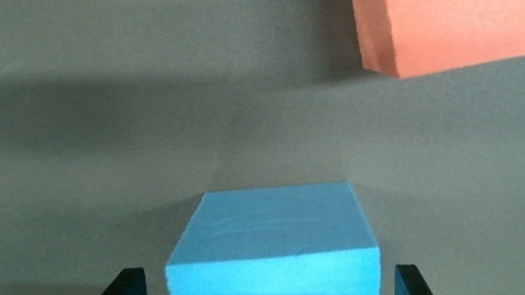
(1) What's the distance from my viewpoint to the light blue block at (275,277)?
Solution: Maybe 5 inches.
